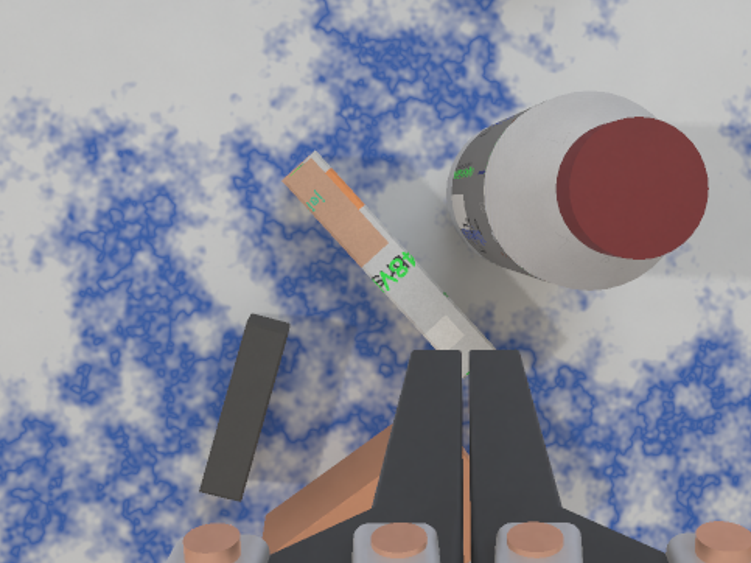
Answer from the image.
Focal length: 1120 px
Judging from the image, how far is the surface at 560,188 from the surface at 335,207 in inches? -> 4.0
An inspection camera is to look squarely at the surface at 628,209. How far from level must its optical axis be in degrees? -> 90
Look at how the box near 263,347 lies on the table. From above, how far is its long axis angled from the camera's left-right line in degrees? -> 75
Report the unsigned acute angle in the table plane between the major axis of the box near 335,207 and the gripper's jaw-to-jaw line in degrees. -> 48
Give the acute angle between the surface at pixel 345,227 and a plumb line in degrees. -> 90
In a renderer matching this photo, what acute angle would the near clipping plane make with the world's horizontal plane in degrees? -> 5
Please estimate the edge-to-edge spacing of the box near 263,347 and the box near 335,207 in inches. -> 1.1
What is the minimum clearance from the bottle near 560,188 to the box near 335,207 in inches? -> 0.7
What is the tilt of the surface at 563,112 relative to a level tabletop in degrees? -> 67
